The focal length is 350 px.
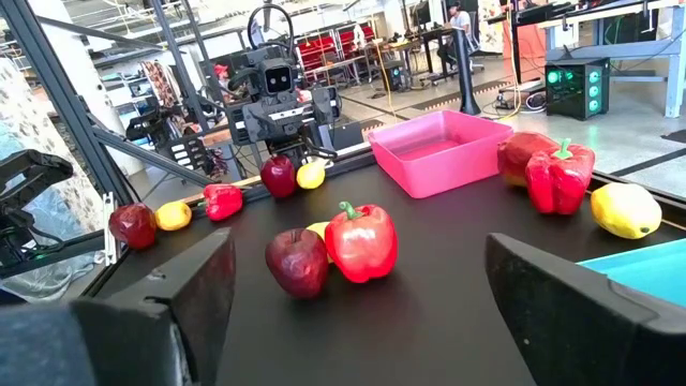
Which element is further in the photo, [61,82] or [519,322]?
[61,82]

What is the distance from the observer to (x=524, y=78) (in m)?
4.07

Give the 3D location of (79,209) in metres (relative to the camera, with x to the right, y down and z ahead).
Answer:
(-2.198, 0.137, 2.902)

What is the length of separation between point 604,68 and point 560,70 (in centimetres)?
33.5

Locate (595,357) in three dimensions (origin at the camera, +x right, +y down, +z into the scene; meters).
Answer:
(0.047, 0.031, 0.064)

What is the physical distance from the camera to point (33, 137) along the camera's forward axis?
8.883 ft

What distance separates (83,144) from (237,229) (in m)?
0.34

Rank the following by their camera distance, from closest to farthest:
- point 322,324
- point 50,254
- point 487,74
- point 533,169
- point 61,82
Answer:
point 322,324
point 533,169
point 61,82
point 50,254
point 487,74

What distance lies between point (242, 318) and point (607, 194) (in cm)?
40.1

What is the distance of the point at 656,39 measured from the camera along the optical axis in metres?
2.79

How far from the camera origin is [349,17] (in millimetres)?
4764

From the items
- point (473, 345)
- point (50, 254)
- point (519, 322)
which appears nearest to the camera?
point (519, 322)

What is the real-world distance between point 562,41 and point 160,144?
3.81m

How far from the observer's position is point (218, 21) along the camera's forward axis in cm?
411.5

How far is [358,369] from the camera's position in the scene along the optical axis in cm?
28.2

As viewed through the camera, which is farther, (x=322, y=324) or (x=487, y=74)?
(x=487, y=74)

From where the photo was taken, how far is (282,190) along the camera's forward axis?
2.313 feet

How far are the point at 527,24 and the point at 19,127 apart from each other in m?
4.64

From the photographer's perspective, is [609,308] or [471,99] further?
[471,99]

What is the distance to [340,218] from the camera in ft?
1.26

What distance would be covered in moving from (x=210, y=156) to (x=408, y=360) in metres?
2.20

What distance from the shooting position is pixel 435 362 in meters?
0.27

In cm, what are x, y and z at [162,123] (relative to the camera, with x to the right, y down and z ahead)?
(-109.6, -42.2, 212.1)
